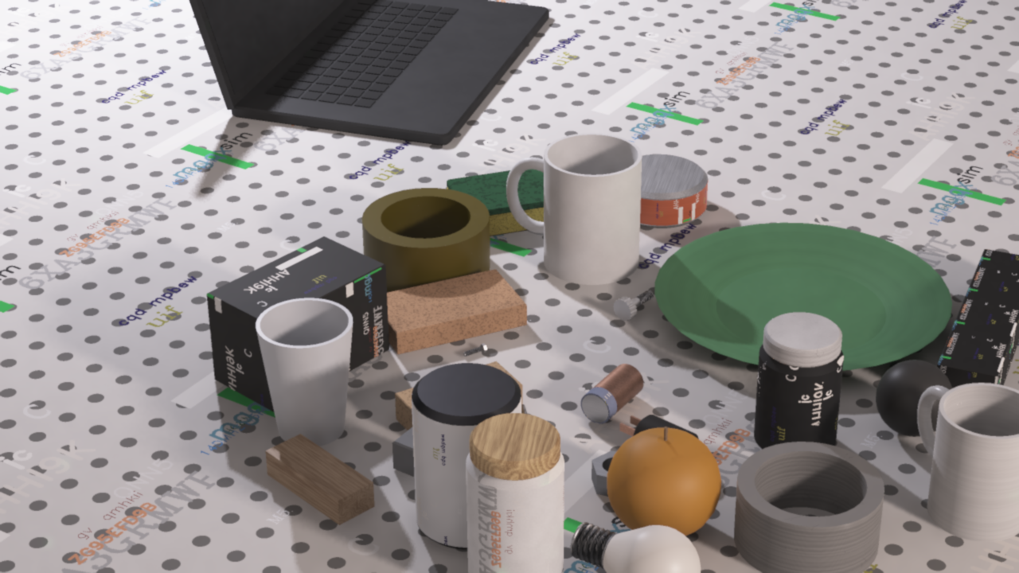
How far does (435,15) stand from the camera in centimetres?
218.2

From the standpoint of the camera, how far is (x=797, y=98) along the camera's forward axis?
2.02 m

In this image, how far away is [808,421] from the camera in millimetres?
1451

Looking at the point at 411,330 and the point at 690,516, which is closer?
the point at 690,516

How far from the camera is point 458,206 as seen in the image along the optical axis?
1.73m

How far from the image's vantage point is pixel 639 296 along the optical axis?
165.9cm

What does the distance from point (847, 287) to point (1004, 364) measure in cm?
18.7

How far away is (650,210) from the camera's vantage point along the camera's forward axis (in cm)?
177.5

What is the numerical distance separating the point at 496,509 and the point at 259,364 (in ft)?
1.01

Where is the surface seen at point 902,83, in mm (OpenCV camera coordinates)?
(398, -205, 2049)

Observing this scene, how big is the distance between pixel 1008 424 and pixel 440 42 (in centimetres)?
89.3

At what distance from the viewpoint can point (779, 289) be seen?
1685mm

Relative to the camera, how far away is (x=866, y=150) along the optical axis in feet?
6.30

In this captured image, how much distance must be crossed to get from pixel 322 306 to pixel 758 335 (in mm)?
360

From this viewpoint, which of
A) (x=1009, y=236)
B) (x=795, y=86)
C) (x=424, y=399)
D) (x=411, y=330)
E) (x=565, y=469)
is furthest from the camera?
(x=795, y=86)

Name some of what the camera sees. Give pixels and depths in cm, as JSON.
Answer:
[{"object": "cup", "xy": [307, 366], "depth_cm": 145.2}, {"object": "can", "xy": [671, 191], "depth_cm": 177.2}]

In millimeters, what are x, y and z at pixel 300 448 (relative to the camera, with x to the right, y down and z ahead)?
(-151, 117, 1459)

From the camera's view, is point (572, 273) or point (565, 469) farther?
point (572, 273)
